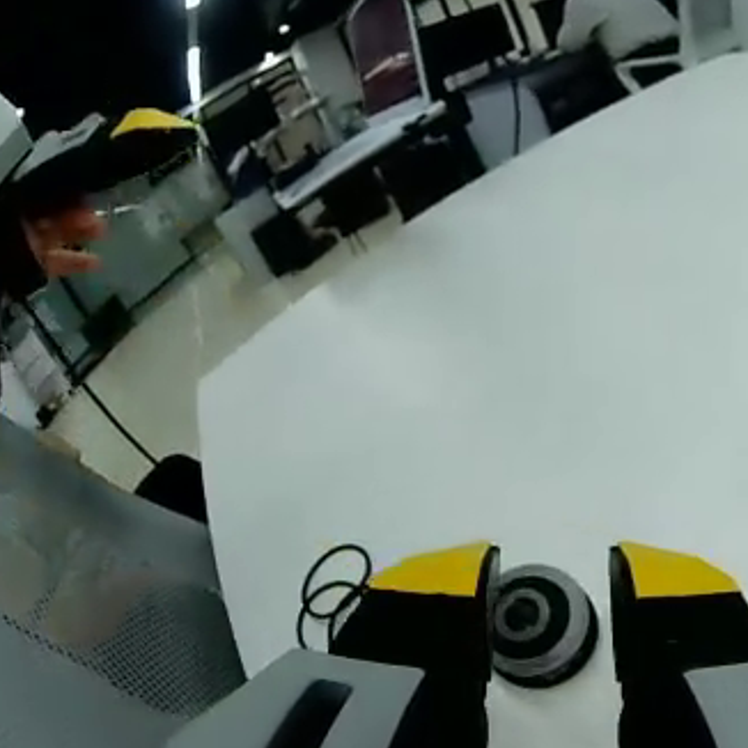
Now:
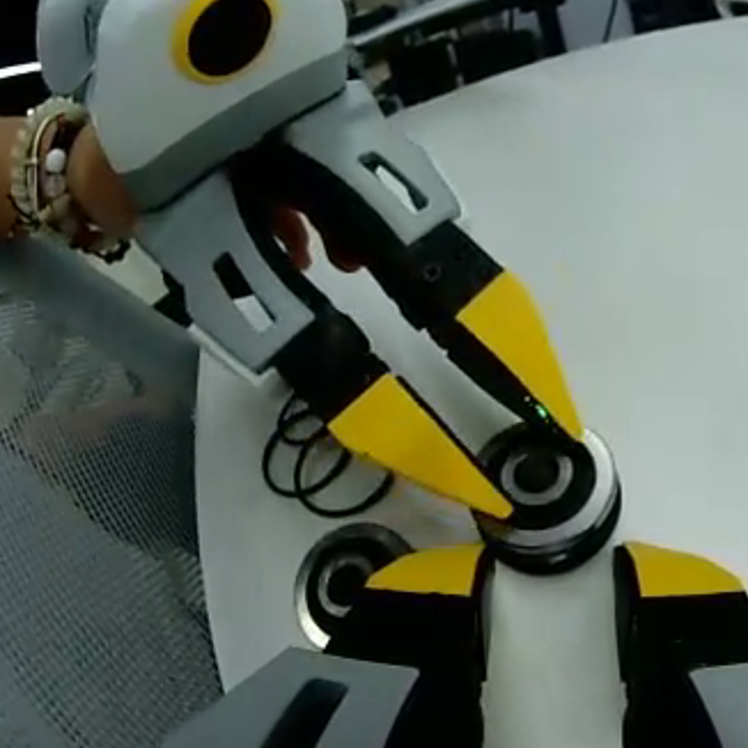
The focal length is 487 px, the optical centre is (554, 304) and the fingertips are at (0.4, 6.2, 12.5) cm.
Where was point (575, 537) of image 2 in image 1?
[559, 665]
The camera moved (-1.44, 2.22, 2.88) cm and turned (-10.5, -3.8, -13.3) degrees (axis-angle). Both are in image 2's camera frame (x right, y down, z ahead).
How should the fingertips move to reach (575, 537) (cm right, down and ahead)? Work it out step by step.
Match in image 1: (559, 665)
Lens distortion: too large to triangulate
Estimated depth ≈ 11.4 cm
Right of the camera ≈ 0.5 cm
Down from the camera ≈ 5.9 cm
From the fingertips = (right, down, depth) - fingertips = (0.5, 5.9, 11.4) - (0.4, 6.2, 12.5) = (0.1, -0.3, -1.1) cm
Between the fingers? yes
